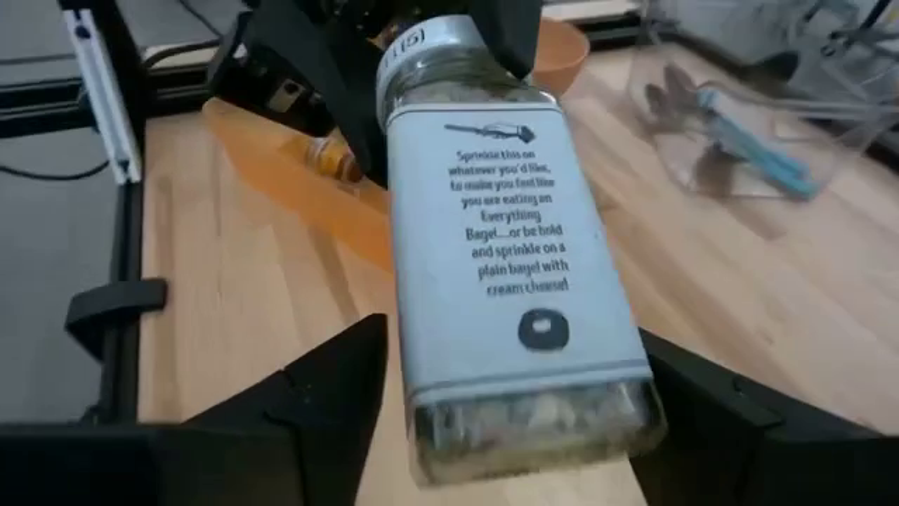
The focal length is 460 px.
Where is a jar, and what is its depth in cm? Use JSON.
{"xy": [531, 399], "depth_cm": 7.0}
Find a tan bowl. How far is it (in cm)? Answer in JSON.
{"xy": [563, 44], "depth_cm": 51.1}
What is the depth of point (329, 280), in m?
0.35
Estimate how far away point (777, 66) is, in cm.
57.9
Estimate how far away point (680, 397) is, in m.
0.07
